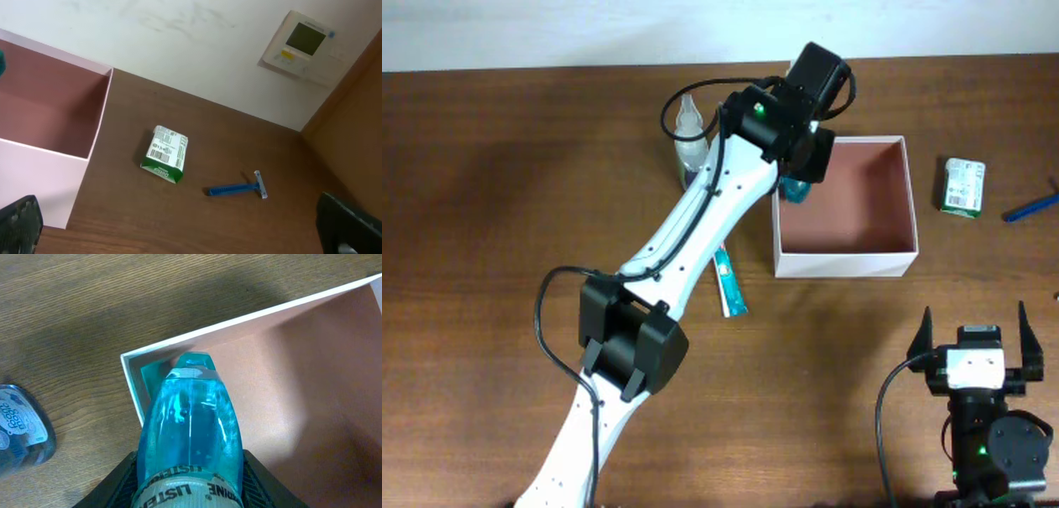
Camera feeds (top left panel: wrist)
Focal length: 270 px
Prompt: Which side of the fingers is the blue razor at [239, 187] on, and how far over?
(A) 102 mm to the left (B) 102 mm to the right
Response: (B)

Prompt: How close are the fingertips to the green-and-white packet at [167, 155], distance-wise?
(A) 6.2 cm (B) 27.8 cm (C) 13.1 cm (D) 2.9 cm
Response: (B)

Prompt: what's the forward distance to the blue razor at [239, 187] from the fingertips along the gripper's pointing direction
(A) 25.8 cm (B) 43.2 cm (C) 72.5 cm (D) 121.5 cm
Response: (A)

